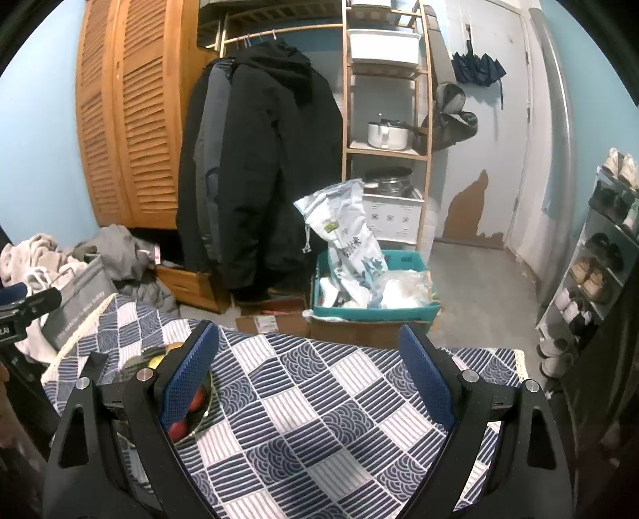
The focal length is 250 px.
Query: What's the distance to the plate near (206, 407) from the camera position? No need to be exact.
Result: ~14 in
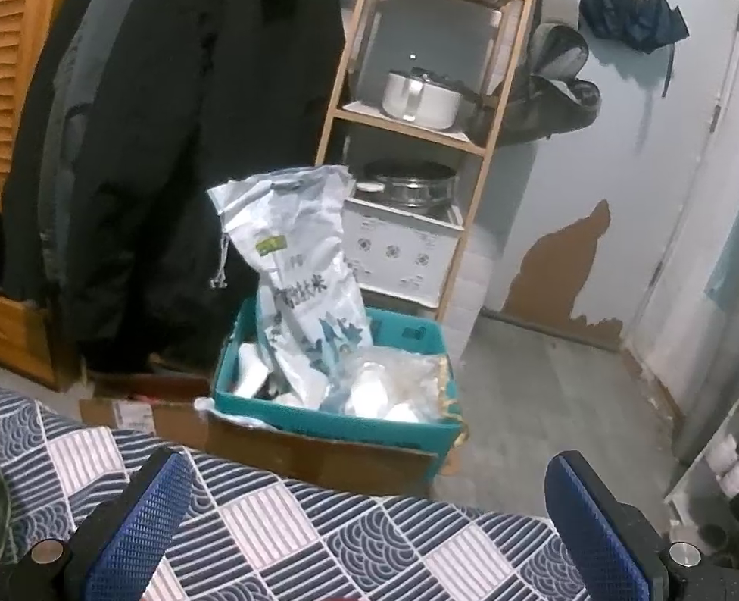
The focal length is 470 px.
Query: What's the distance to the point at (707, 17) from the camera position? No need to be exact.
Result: ~45 in
